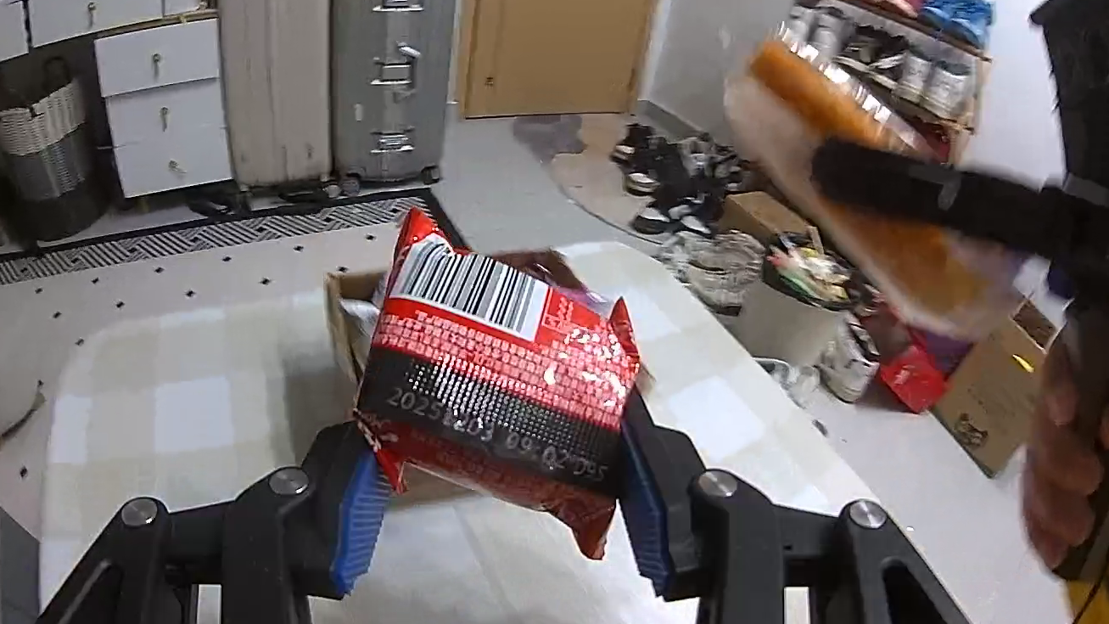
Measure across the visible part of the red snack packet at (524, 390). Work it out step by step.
Physical span ~ 4.6 cm
Opposite edges: (373, 339), (619, 423)
Apparent span = sqrt((619 - 373)**2 + (423 - 339)**2) = 260 px
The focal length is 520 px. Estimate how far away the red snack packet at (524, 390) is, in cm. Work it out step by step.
Distance from the camera = focal length * physical span / apparent span = 520 * 4.6 / 260 = 9.2 cm
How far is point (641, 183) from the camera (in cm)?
222.9
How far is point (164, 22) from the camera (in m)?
1.307
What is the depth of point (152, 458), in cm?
38.0
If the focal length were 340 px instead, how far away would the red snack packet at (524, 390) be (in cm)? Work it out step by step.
Distance from the camera = focal length * physical span / apparent span = 340 * 4.6 / 260 = 6.0 cm
